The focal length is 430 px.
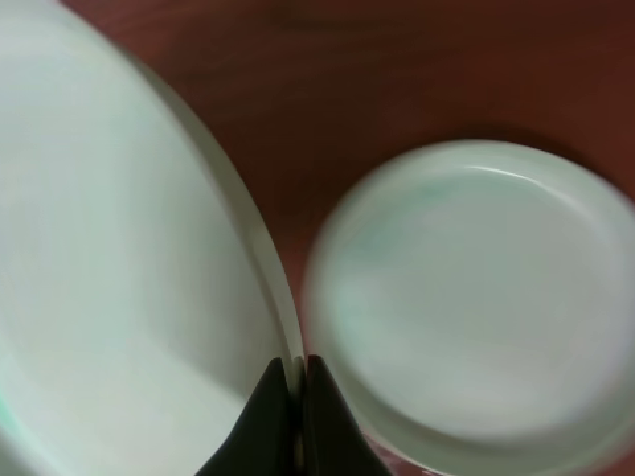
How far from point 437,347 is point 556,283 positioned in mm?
74

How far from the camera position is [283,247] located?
0.283 metres

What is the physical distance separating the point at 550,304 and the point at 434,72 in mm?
154

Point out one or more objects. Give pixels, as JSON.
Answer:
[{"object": "pale plate", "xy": [70, 265]}]

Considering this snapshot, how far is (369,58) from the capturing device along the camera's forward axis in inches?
11.04

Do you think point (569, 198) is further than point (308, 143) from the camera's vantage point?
No

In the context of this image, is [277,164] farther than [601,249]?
Yes

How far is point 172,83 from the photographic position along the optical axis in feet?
1.003

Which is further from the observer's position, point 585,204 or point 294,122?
point 294,122

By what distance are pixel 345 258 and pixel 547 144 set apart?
0.135 metres

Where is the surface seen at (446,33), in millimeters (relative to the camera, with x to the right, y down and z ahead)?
(81, -128, 273)

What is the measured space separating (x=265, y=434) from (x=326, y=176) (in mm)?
230

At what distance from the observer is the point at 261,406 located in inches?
2.76

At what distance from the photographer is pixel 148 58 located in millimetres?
310

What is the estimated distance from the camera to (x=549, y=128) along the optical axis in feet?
0.847

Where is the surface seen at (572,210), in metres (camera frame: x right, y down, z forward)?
(0.138, -0.015, 0.240)

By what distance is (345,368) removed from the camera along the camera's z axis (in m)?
0.262

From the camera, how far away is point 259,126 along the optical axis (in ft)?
0.956
